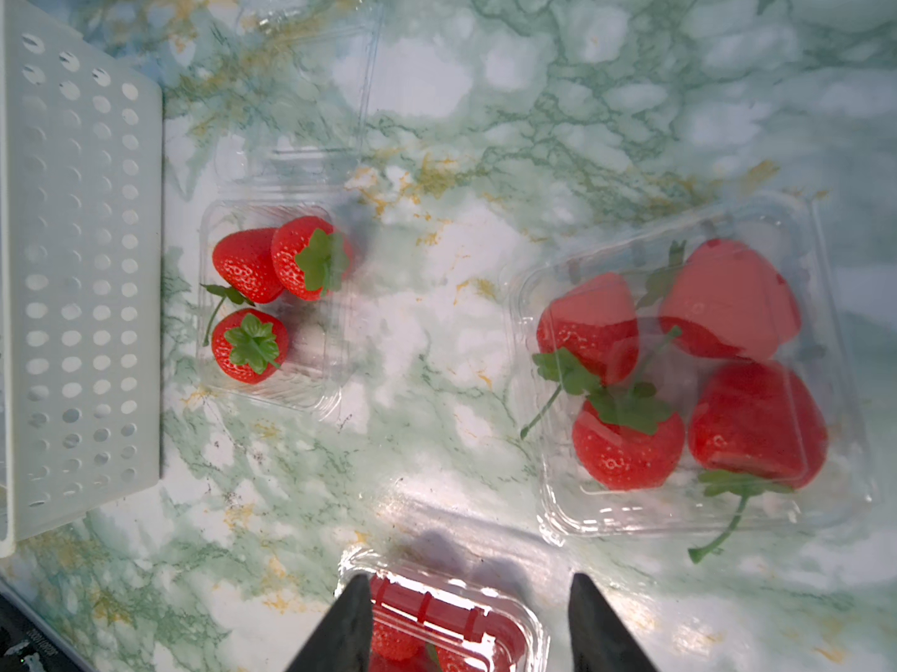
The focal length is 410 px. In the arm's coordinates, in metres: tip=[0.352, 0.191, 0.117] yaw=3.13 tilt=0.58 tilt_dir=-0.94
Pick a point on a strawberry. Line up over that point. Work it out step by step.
Strawberry: at (251, 342)
Spot straight below the gripper: (543, 475)
Offset right in the picture ≈ -0.155 m
Offset up in the picture ≈ 0.058 m
Picture right, in the arm's axes = (cos(yaw), sin(yaw)) = (cos(3.13), sin(3.13)) = (-1.000, 0.012)
Picture up, in the arm's axes = (-sin(yaw), cos(yaw)) = (-0.012, -1.000)
Move = offset right × picture right + offset up × picture up = -0.155 × (-1.000, 0.012) + 0.058 × (-0.012, -1.000) = (0.154, -0.060) m
Goal = tip + move = (0.352, 0.191) + (0.154, -0.060) = (0.506, 0.131) m
Distance to move = √(0.154² + (-0.060)²) = 0.165 m
Lined up to begin with (within 0.02 m)? 0.165 ≥ 0.02, so no
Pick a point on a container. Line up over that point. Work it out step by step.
Container: at (718, 295)
Spot straight below the gripper: (543, 475)
Offset right in the picture ≈ 0.063 m
Offset up in the picture ≈ 0.071 m
Picture right, in the arm's axes = (cos(yaw), sin(yaw)) = (cos(3.13), sin(3.13)) = (-1.000, 0.012)
Picture up, in the arm's axes = (-sin(yaw), cos(yaw)) = (-0.012, -1.000)
Move = offset right × picture right + offset up × picture up = 0.063 × (-1.000, 0.012) + 0.071 × (-0.012, -1.000) = (-0.064, -0.070) m
Goal = tip + move = (0.352, 0.191) + (-0.064, -0.070) = (0.288, 0.121) m
Distance to move = √((-0.064)² + (-0.070)²) = 0.095 m
Lined up to begin with (within 0.02 m)? 0.095 ≥ 0.02, so no
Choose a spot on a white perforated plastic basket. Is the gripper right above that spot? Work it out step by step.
White perforated plastic basket: at (11, 148)
Spot straight below the gripper: (543, 475)
Offset right in the picture ≈ -0.252 m
Offset up in the picture ≈ 0.147 m
Picture right, in the arm's axes = (cos(yaw), sin(yaw)) = (cos(3.13), sin(3.13)) = (-1.000, 0.012)
Picture up, in the arm's axes = (-sin(yaw), cos(yaw)) = (-0.012, -1.000)
Move = offset right × picture right + offset up × picture up = -0.252 × (-1.000, 0.012) + 0.147 × (-0.012, -1.000) = (0.250, -0.150) m
Goal = tip + move = (0.352, 0.191) + (0.250, -0.150) = (0.602, 0.041) m
Distance to move = √(0.250² + (-0.150)²) = 0.292 m
Lined up (within 0.02 m)? 0.292 ≥ 0.02, so no
